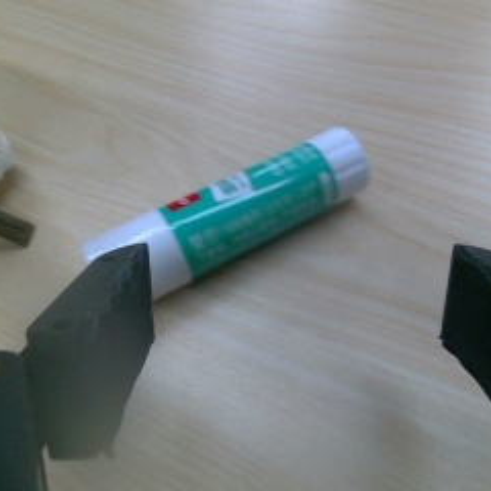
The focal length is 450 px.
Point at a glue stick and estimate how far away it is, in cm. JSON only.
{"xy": [203, 230], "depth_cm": 13.7}
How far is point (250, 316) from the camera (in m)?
0.15
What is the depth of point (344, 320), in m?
0.14
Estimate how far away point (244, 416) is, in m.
0.13
